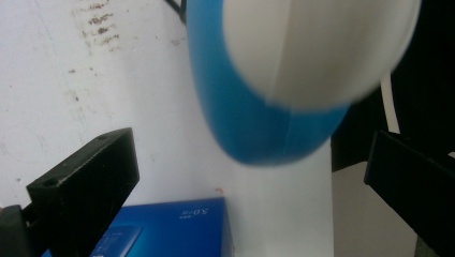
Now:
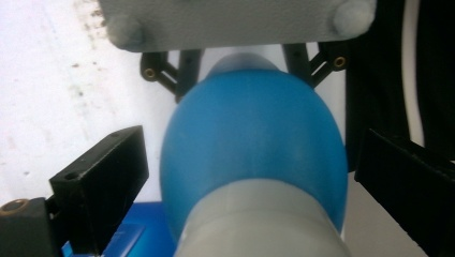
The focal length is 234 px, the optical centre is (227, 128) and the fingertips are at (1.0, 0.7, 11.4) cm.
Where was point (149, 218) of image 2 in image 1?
[147, 220]
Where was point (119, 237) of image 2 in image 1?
[117, 238]
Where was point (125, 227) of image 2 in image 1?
[122, 229]
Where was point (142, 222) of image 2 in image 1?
[139, 223]
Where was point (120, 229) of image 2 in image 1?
[116, 231]
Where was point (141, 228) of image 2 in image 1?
[138, 229]
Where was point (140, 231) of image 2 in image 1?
[138, 232]
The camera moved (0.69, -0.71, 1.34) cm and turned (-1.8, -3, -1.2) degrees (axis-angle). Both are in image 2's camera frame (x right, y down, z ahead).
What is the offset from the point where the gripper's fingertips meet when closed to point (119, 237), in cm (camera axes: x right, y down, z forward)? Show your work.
Same point in image 1: (117, 238)
Lens distortion: small
Corrected for the turn = (117, 238) rotated by (1.8, 3, 1.2) degrees = (131, 225)
Shift in x = 131 - 119 = 12 px
Pixels from centre = 131 - 227 = -96 px
Depth = (focal length * move right - pixels from centre * move ahead) / shift = (234 * 0.69 - (-96) * 1.34) / 12 = (161.46 - (-128.64)) / 12 = 290.1 / 12 = 24.2 cm
Right of the camera ~ -11.3 cm
Down from the camera ~ 11.4 cm
From the fingertips = (right, down, depth) - fingertips = (-11.3, 11.4, 24.2) - (1.0, 0.7, 11.4) = (-12.3, 10.7, 12.8) cm
Between the fingers? no
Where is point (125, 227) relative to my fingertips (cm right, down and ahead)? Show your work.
Same point in image 1: (122, 229)
Lens distortion: small
Corrected for the turn = (122, 229) rotated by (1.8, 3, 1.2) degrees = (136, 216)
Shift in x = 136 - 125 = 11 px
Pixels from centre = 136 - 227 = -91 px
Depth = (focal length * move right - pixels from centre * move ahead) / shift = (234 * 0.69 - (-91) * 1.34) / 11 = (161.46 - (-121.94)) / 11 = 283.4 / 11 = 25.8 cm
Right of the camera ~ -11.4 cm
Down from the camera ~ 11.0 cm
From the fingertips = (right, down, depth) - fingertips = (-11.4, 11.0, 25.8) - (1.0, 0.7, 11.4) = (-12.4, 10.3, 14.4) cm
Between the fingers? no
